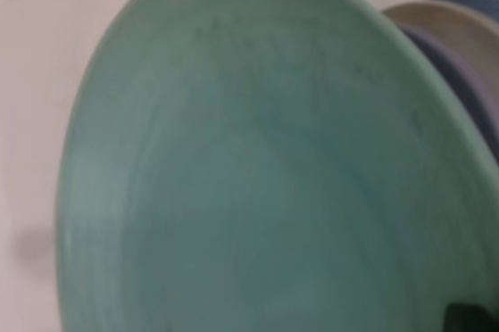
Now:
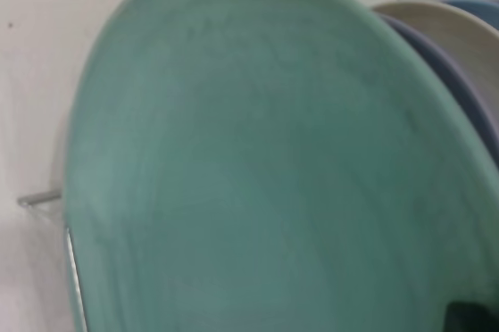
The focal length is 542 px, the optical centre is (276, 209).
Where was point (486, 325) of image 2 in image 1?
on the gripper
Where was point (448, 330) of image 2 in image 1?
on the gripper
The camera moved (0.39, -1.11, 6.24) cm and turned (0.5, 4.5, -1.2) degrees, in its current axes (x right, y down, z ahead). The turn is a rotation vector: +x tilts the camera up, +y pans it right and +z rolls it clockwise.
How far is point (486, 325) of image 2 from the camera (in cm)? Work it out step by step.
Same point in image 1: it moves with the camera, so can't triangulate
Depth by eye ≈ 11.1 cm
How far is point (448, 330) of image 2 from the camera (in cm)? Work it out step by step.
Same point in image 1: it moves with the camera, so can't triangulate
Depth by eye ≈ 11.7 cm
